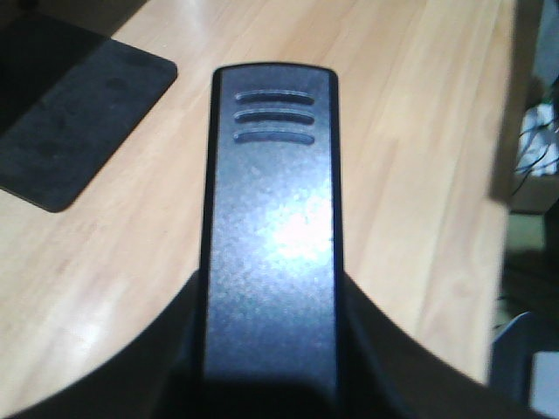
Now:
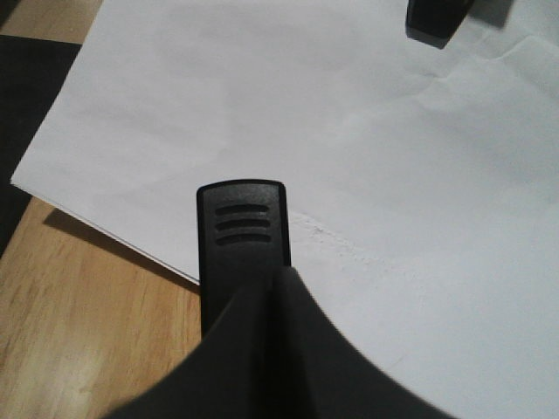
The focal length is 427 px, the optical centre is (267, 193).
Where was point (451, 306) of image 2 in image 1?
hidden
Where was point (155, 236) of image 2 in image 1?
[185, 210]
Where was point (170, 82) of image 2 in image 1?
hidden
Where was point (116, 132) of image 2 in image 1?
[178, 130]
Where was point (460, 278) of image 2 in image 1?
[399, 297]
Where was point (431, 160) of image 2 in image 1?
[408, 205]
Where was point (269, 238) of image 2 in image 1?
moved
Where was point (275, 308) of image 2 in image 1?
on the gripper
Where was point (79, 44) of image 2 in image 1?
[168, 59]
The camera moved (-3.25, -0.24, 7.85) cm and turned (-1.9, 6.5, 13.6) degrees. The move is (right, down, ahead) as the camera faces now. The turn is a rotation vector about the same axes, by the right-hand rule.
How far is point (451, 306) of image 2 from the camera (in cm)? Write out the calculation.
Same point in image 1: hidden, so can't triangulate
Estimated depth ≈ 22.0 cm
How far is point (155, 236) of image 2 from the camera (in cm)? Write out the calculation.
Same point in image 1: (185, 210)
Lens distortion: small
Without the rotation = (185, 210) rotated by (1.9, -6.5, -13.6) degrees = (139, 221)
Shift in x = 139 − 155 = -16 px
Pixels from centre = 139 − 267 = -128 px
Depth = (focal length × move right − pixels from centre × move ahead) ÷ shift = (427 × (-3.25) − (-128) × 7.85) ÷ (-16) = (-1387.75 − (-1004.8)) ÷ (-16) = -382.95 ÷ (-16) = 23.9 cm
